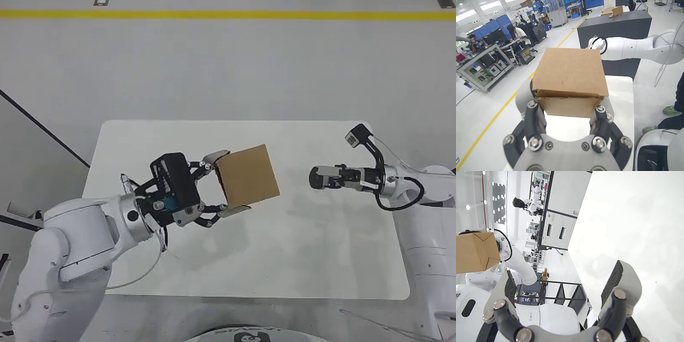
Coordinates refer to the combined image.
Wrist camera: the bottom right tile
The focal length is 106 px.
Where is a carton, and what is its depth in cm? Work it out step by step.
Position in the image: (469, 253)
Opposite edges: (467, 234), (472, 272)
Apparent span = sqrt((472 - 467)^2 + (272 - 234)^2) = 38 px
Physical span ≈ 8.1 cm
Distance = focal length * physical span / apparent span = 106 * 8.1 / 38 = 22.6 cm
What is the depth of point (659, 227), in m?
0.231
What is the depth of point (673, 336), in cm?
17.8
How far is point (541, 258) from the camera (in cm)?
555.4
